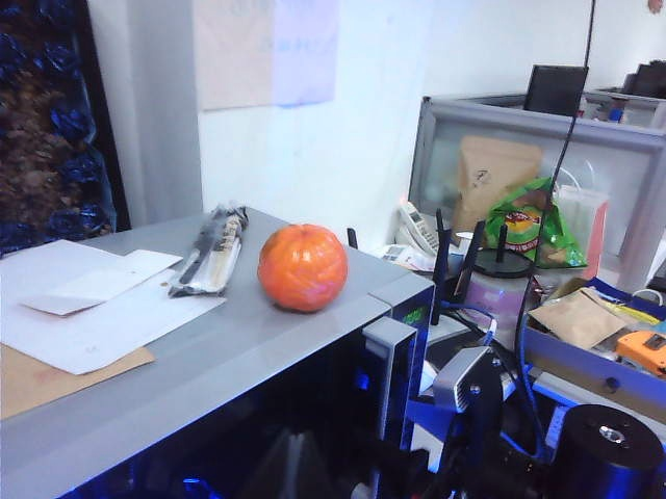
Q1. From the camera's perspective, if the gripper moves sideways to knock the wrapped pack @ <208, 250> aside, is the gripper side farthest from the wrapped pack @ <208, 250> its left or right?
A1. Right.

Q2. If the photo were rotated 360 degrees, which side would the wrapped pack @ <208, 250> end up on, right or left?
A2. Left.

